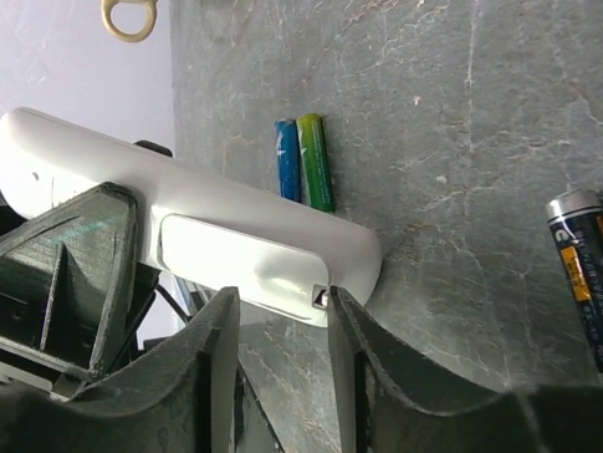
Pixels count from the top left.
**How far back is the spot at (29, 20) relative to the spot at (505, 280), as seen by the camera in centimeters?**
Just about 46.5 cm.

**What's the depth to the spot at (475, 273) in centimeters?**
The spot at (475, 273) sits about 13.0 cm away.

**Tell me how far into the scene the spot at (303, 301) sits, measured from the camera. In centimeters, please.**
It's roughly 16.4 cm from the lens.

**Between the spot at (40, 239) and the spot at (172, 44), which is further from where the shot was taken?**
Farther: the spot at (172, 44)

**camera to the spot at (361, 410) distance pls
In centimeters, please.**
The depth is 9.6 cm.

